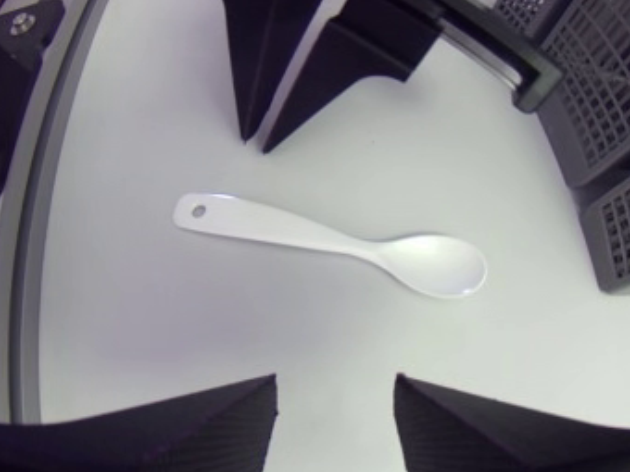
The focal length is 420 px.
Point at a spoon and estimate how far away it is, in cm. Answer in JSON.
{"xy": [340, 250], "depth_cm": 17.4}
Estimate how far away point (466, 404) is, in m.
0.093
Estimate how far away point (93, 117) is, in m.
0.175
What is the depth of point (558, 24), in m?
0.183
